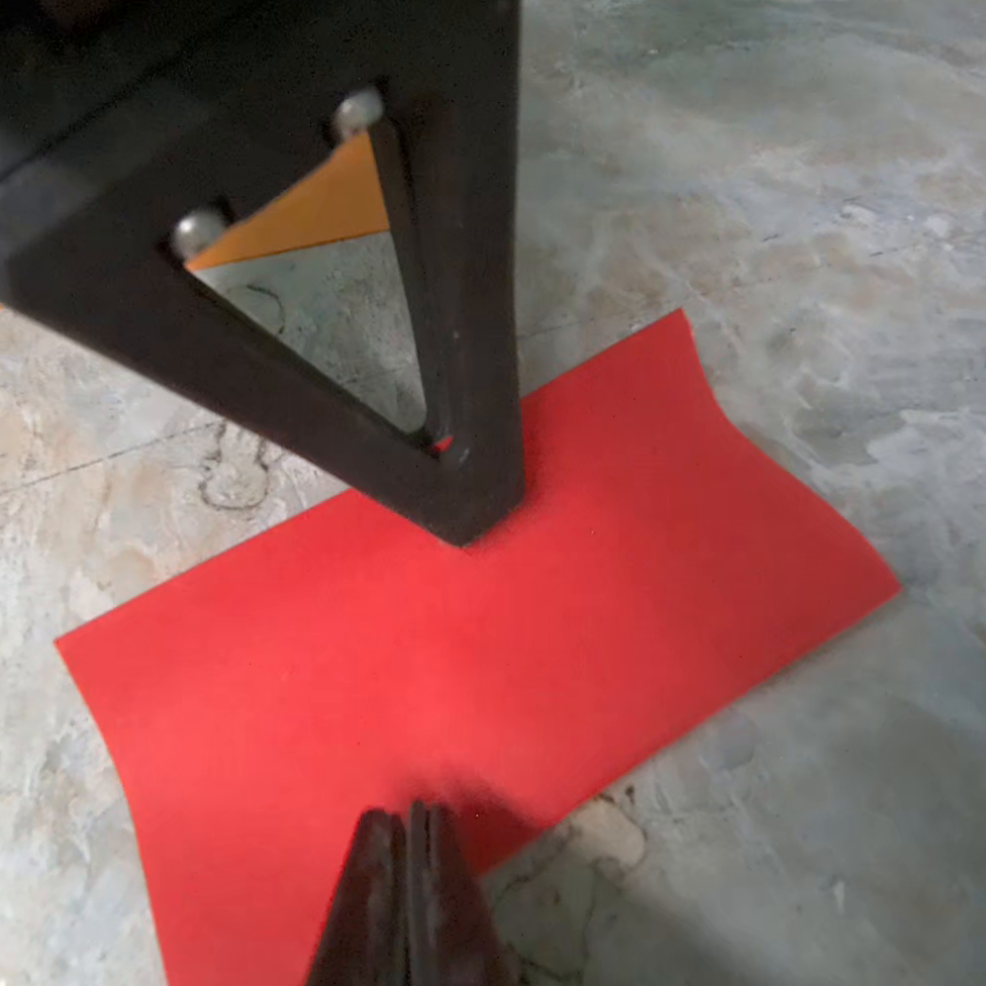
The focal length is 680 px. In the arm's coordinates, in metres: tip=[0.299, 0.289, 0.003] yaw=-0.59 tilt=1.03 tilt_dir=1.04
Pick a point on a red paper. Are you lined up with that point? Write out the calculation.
Red paper: at (456, 683)
Where the gripper would land if it went straight down: (400, 861)
Error right in the image ≈ 0.008 m
Error up in the image ≈ 0.024 m
Image right, in the arm's axes = (cos(yaw), sin(yaw)) = (cos(-0.59), sin(-0.59)) = (0.831, -0.556)
Image up, in the arm's axes = (-sin(yaw), cos(yaw)) = (0.556, 0.831)
Move = error right × image right + error up × image up = 0.008 × (0.831, -0.556) + 0.024 × (0.556, 0.831) = (0.020, 0.015) m
Target = tip + move = (0.299, 0.289) + (0.020, 0.015) = (0.319, 0.304) m
Distance to move = √(0.020² + 0.015²) = 0.025 m
Lined up (within 0.02 m)? 0.025 ≥ 0.02, so no
